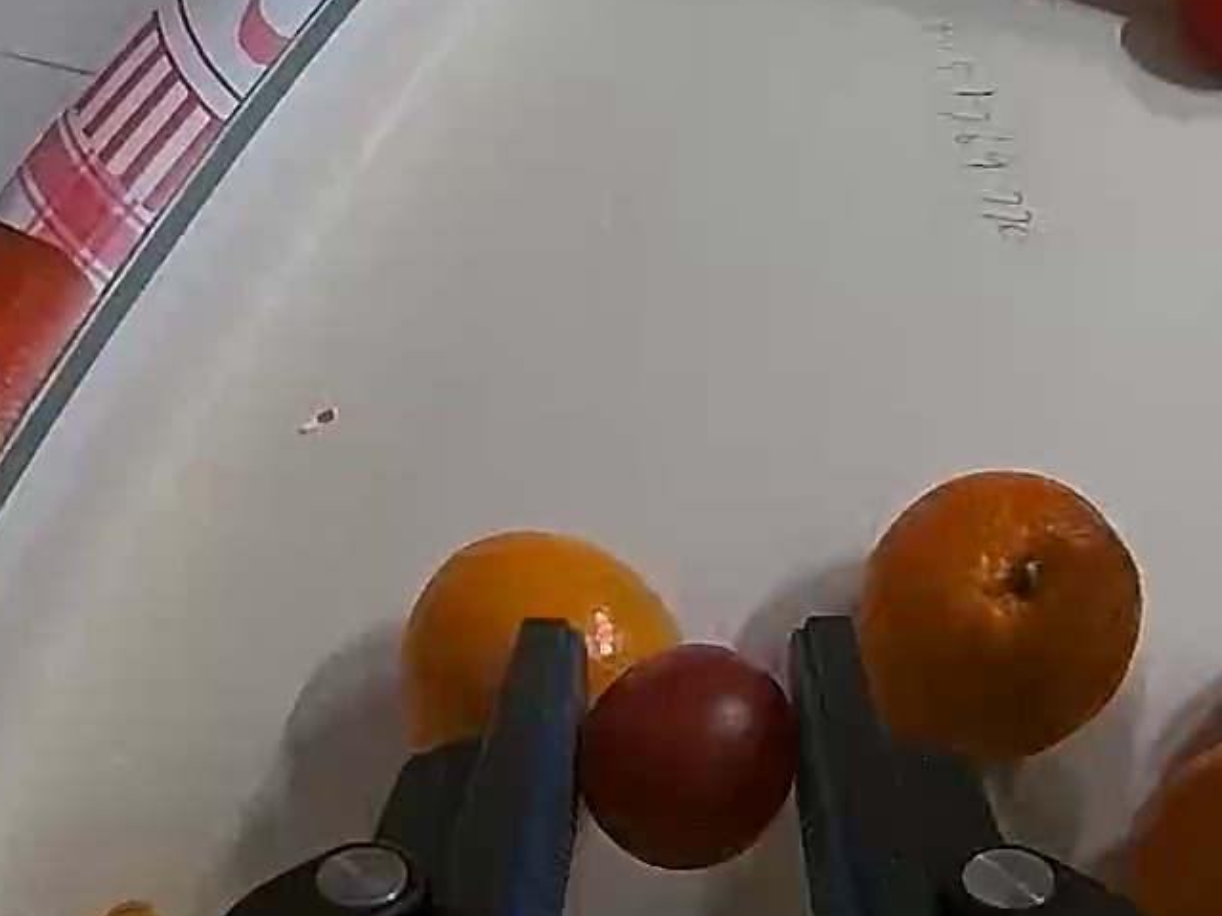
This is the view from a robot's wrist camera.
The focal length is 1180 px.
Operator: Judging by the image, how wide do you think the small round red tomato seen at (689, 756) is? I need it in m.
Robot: ~0.021 m.
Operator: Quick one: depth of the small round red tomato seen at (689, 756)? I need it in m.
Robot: ~0.107 m.
